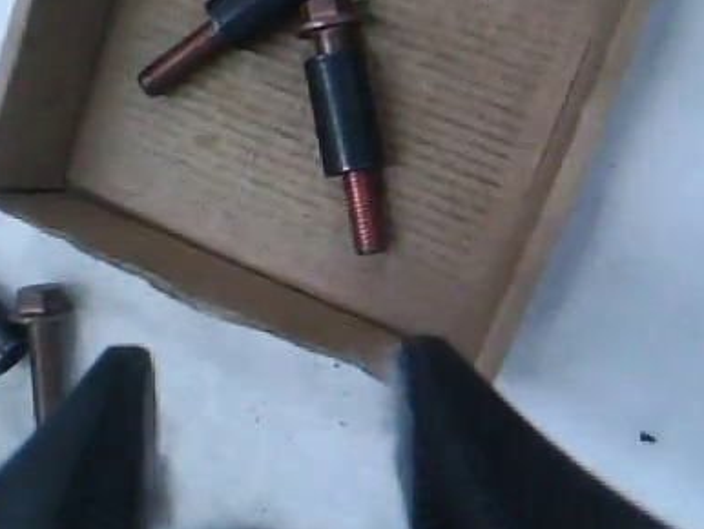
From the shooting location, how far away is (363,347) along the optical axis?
24.6 centimetres

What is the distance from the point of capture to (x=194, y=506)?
287 mm

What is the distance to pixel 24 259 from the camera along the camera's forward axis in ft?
0.951

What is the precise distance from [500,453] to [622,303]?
0.177 meters

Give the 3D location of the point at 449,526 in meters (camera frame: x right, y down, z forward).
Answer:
(0.010, 0.027, 0.099)

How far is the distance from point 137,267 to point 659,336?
5.64 inches

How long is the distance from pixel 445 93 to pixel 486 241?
0.044 meters

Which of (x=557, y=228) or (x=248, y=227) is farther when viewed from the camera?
(x=248, y=227)

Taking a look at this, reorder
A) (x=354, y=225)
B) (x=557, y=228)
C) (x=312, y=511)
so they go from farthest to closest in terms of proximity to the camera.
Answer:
(x=312, y=511), (x=354, y=225), (x=557, y=228)

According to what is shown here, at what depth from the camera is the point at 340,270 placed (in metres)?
0.269

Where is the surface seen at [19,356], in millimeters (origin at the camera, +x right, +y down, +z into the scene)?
(-108, 30, 287)

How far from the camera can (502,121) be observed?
0.256 meters

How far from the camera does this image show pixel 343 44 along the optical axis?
246mm

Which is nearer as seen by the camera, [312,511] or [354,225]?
[354,225]

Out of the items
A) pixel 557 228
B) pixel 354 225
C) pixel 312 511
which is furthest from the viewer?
pixel 312 511

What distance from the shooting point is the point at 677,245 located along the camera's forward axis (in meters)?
0.253

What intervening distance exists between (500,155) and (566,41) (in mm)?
36

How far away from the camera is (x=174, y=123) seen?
0.897 ft

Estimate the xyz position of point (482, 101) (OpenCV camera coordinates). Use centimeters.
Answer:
(3.7, -4.7, 25.6)

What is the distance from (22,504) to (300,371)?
0.197 metres

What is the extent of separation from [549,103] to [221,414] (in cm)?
13.6

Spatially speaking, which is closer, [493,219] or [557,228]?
[557,228]

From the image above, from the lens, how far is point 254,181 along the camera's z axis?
27.1cm
